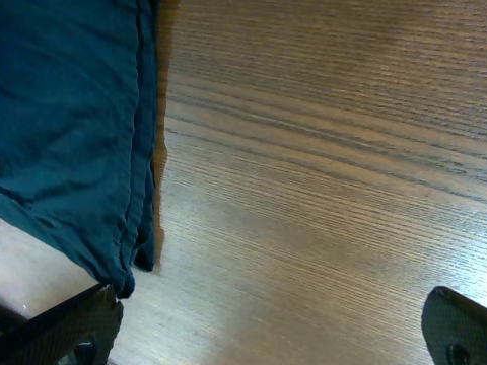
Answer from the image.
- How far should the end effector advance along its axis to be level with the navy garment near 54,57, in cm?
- Roughly 17.1 centimetres ahead of the tips.
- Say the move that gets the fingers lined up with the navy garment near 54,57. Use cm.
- Shift it 15.3 centimetres left and 5.6 centimetres up.
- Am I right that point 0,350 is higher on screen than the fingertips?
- No.
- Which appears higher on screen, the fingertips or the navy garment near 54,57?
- In the image, the navy garment near 54,57 appears higher than the fingertips.
